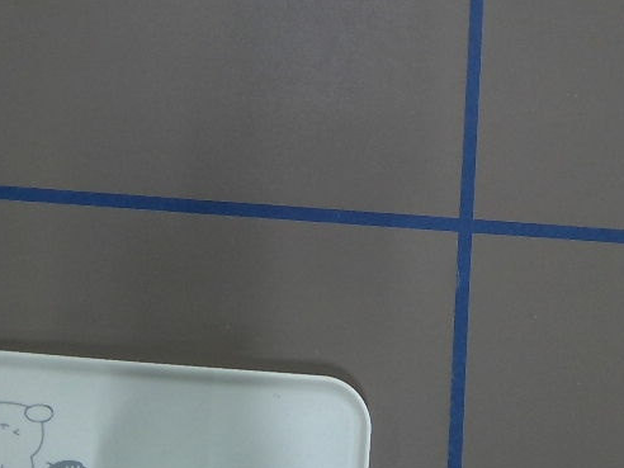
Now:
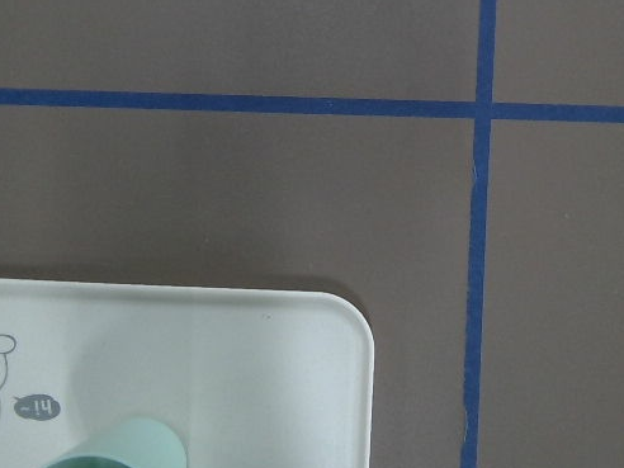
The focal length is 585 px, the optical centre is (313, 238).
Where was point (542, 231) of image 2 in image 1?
[515, 329]
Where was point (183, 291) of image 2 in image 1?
[205, 371]
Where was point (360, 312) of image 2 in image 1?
[360, 395]
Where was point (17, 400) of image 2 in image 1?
[49, 465]
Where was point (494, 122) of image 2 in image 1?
[474, 235]
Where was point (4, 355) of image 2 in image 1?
[41, 423]
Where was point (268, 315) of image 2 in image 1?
[278, 394]
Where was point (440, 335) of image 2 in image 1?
[428, 417]
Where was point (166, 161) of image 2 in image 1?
[197, 257]
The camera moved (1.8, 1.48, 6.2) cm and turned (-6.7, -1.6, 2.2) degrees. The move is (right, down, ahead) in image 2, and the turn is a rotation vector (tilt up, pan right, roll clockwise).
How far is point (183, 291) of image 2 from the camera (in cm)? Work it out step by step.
Same point in image 1: (205, 371)
Lens distortion: small
Corrected for the turn = (205, 371) rotated by (6.7, 1.6, -2.2) degrees = (228, 304)
Parallax in x = 228 - 183 = 45 px
Pixels from centre = 228 - 313 = -85 px
Depth = (focal length * move right - pixels from centre * move ahead) / parallax = (585 * 1.8 - (-85) * 6.2) / 45 = (1053 - (-527)) / 45 = 1580 / 45 = 35.1 cm
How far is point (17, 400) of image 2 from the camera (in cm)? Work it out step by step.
Same point in image 1: (49, 465)
Lens distortion: small
Corrected for the turn = (49, 465) rotated by (6.7, 1.6, -2.2) degrees = (85, 396)
Parallax in x = 85 - 17 = 68 px
Pixels from centre = 85 - 313 = -228 px
Depth = (focal length * move right - pixels from centre * move ahead) / parallax = (585 * 1.8 - (-228) * 6.2) / 68 = (1053 - (-1413.6)) / 68 = 2466.6 / 68 = 36.3 cm
